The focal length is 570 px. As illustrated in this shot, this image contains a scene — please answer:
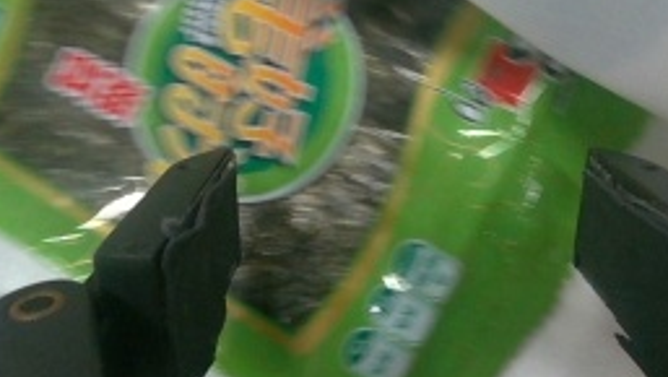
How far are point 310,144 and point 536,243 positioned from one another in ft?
0.163

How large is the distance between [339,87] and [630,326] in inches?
2.68

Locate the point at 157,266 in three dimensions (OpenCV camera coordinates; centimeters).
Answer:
(-2.0, 0.9, 6.7)

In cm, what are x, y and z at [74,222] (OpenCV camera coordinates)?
(-5.6, 0.7, 12.4)

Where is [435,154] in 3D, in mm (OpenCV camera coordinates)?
(20, -7, 111)

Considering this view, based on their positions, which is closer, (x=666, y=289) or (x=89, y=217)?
(x=666, y=289)

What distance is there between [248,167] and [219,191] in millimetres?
34

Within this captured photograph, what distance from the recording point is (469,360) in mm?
119

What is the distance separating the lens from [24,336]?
0.061 meters

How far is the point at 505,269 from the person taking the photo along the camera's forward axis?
0.112m

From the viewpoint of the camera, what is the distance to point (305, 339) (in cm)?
11.6

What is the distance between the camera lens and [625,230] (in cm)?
8.0

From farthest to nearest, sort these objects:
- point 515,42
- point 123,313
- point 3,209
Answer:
1. point 3,209
2. point 515,42
3. point 123,313

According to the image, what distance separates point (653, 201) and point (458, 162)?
40mm

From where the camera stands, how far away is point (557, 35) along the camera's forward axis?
0.104 metres

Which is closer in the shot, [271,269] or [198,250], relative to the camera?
[198,250]

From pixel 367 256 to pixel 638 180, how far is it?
0.053m

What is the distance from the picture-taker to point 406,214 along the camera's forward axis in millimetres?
113

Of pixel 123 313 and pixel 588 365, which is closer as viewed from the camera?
pixel 123 313

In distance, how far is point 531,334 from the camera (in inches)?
4.88

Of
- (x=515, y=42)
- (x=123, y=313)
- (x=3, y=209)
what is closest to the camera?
(x=123, y=313)

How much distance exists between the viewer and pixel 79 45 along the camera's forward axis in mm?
123

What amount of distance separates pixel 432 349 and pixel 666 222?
56 millimetres
